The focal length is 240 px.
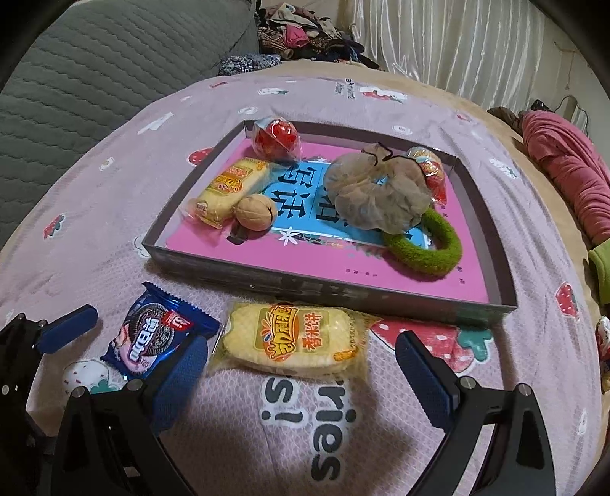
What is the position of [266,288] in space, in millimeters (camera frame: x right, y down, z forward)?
(-25, 14, 156)

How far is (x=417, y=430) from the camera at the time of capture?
0.103 m

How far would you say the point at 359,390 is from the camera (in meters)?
0.124

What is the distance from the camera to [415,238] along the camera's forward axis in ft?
0.643

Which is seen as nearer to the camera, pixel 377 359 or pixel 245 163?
pixel 377 359

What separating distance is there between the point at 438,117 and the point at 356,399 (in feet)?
1.986

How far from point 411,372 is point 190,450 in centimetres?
13.2

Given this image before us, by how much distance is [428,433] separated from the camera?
0.331ft

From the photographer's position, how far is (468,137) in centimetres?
36.0

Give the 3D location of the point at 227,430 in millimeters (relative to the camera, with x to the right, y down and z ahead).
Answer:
(-44, 95, 107)

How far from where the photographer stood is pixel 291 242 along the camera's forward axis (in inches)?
7.45

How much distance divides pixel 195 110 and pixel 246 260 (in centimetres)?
41.9

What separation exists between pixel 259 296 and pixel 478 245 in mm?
216

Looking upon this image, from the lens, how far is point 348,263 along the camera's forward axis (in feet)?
0.585

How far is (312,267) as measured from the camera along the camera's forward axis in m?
0.176

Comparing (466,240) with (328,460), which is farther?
(466,240)

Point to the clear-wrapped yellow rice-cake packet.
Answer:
(293, 339)

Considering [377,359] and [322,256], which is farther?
[322,256]
